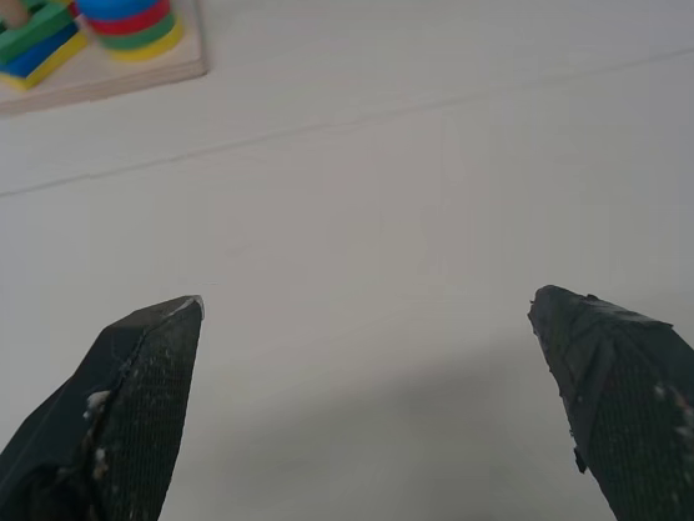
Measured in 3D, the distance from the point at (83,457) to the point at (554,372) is 80 millimeters.
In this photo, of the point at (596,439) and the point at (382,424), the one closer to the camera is the point at (596,439).
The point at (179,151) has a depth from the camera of 248 millimeters.
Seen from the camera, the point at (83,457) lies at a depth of 56 millimeters.
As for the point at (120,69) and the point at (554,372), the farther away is the point at (120,69).
